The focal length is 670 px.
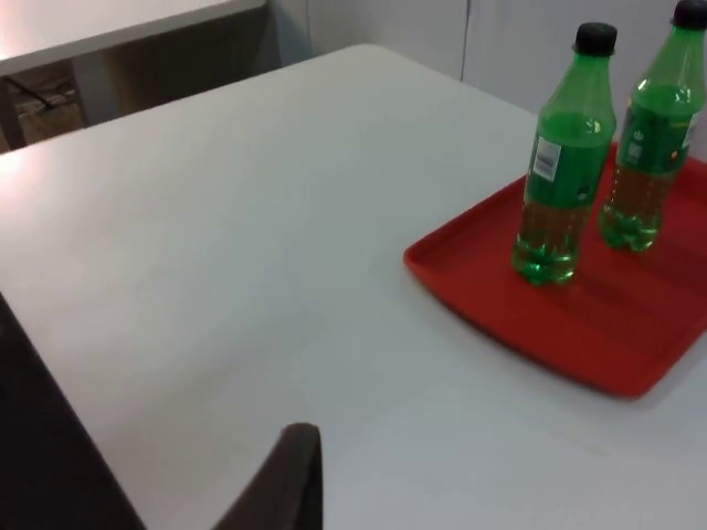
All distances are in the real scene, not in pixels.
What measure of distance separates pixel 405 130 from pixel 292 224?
25.6cm

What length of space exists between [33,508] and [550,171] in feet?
1.566

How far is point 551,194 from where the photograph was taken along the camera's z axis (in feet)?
1.898

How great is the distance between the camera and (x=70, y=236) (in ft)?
2.382

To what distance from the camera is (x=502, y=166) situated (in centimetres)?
82.7

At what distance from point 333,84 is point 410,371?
59.2cm

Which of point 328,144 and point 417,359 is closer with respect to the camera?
point 417,359

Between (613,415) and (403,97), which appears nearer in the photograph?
(613,415)

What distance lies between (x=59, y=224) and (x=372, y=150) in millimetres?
382

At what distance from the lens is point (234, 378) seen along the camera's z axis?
0.566 metres

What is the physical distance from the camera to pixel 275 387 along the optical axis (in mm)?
558

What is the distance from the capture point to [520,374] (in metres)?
0.564

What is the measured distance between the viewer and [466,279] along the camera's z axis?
654 mm

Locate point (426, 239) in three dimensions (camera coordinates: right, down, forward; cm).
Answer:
(7.6, -4.6, 68.5)

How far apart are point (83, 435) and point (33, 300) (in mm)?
180

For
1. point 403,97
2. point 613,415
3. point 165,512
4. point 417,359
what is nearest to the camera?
point 165,512

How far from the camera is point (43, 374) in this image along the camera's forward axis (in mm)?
586

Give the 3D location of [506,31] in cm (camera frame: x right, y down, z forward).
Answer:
(20.6, -33.9, 90.7)

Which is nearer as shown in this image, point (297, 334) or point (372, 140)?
point (297, 334)

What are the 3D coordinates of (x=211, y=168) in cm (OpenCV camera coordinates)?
(-17.4, -14.4, 83.3)

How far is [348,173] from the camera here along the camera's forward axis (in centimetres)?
81.9

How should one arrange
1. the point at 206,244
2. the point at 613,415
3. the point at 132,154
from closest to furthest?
the point at 613,415 → the point at 206,244 → the point at 132,154
